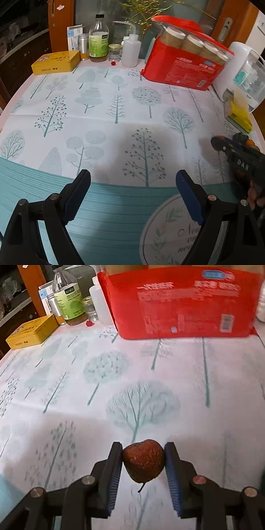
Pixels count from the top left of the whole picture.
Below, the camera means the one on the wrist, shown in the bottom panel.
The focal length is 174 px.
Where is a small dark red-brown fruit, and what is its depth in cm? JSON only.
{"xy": [143, 460], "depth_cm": 10.4}
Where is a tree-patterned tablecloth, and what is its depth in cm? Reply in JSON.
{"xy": [114, 388], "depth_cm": 26.3}
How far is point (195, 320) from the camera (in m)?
0.274
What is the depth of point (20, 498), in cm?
17.1
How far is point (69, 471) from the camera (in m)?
0.192
